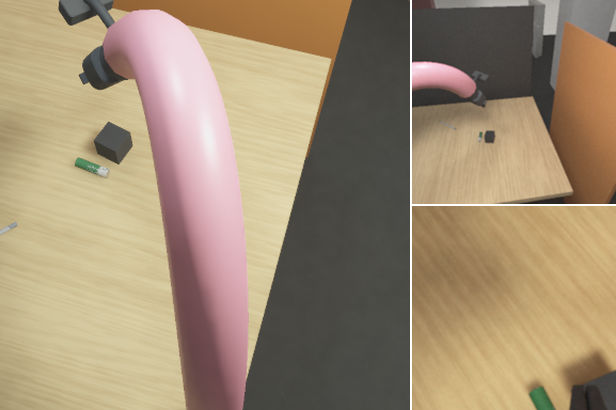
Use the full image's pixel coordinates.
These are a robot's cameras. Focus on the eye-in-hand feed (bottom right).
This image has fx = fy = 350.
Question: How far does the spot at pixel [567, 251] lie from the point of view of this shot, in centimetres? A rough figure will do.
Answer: Around 42 centimetres

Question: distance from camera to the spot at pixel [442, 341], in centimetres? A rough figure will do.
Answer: Around 43 centimetres

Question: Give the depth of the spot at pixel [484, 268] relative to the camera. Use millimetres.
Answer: Around 443 millimetres

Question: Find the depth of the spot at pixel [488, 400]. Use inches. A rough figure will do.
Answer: Around 15 inches

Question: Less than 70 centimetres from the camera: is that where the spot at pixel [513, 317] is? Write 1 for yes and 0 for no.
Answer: 1

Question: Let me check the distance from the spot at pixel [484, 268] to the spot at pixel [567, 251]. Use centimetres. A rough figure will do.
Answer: Around 11 centimetres

